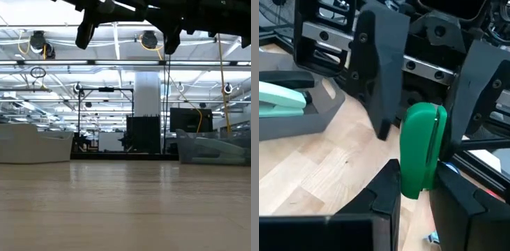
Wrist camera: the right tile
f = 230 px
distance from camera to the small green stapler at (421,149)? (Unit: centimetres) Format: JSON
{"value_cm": 9.0}

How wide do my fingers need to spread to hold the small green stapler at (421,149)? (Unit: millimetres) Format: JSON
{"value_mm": 16}

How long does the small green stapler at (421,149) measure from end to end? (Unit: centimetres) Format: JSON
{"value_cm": 4.1}

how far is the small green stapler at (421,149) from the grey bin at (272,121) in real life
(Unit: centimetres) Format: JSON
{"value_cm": 31.2}

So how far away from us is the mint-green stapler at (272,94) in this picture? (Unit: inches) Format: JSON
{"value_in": 14.3}

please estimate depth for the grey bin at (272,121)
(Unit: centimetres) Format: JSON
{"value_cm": 33.6}

